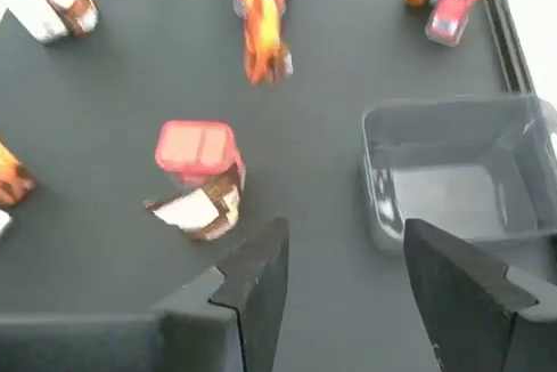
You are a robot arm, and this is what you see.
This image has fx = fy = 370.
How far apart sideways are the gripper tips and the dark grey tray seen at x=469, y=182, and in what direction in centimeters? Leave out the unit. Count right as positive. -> 17
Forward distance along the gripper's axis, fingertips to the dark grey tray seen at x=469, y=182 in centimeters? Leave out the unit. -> 29
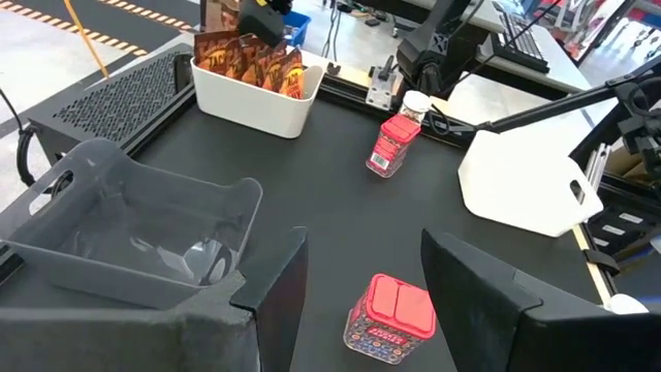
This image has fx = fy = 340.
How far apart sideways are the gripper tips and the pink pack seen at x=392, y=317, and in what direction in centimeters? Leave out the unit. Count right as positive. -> 4
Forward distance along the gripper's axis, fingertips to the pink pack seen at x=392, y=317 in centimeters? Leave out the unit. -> 15
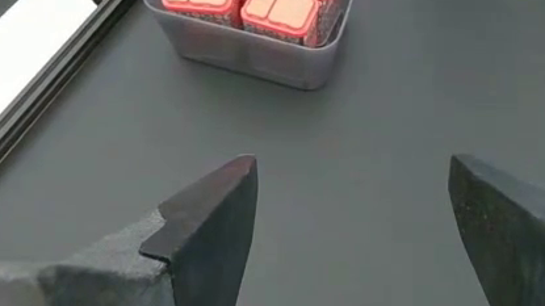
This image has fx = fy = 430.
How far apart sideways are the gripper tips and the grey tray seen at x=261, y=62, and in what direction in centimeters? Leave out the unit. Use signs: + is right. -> -6
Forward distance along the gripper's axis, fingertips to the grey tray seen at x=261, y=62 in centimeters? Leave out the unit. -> 32
